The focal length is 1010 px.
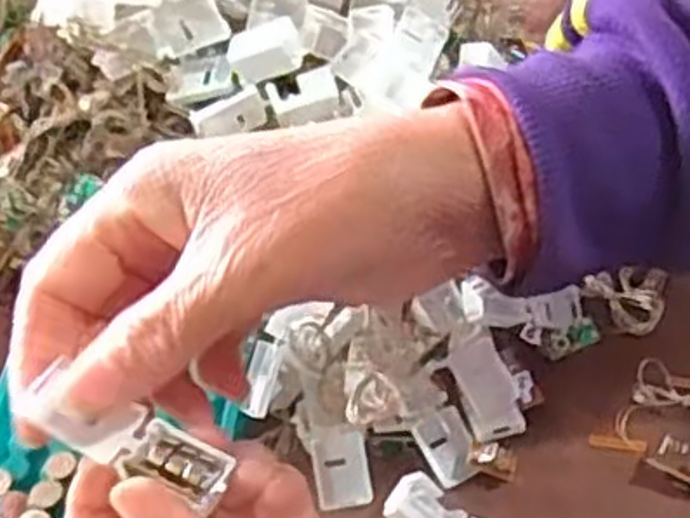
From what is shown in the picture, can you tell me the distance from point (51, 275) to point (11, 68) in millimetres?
164

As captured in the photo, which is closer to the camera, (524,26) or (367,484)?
(367,484)

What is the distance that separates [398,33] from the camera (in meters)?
0.399

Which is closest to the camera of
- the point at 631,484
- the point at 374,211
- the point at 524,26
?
the point at 374,211

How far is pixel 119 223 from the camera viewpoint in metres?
0.275

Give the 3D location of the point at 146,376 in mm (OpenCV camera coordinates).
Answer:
(-49, 30, 262)

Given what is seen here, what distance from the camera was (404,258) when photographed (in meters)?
0.275

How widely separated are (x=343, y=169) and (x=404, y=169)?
16 millimetres

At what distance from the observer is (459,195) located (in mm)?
266

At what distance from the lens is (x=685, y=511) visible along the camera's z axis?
35.1cm

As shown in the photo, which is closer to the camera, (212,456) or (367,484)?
(212,456)

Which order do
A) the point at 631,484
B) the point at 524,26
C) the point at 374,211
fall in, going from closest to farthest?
the point at 374,211
the point at 631,484
the point at 524,26

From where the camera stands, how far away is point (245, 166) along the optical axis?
0.267 meters

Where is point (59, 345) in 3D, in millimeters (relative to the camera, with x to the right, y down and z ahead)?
(-75, 24, 280)

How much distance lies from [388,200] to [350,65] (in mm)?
157

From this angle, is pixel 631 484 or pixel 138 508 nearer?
pixel 138 508

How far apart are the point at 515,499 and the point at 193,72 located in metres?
0.205

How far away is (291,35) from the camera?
0.390 m

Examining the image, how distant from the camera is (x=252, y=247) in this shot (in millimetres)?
257

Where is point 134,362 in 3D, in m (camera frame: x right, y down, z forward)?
(-0.052, 0.026, 0.261)

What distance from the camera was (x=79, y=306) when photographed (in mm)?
283

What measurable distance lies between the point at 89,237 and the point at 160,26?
15.1 centimetres

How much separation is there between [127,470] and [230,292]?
0.055m
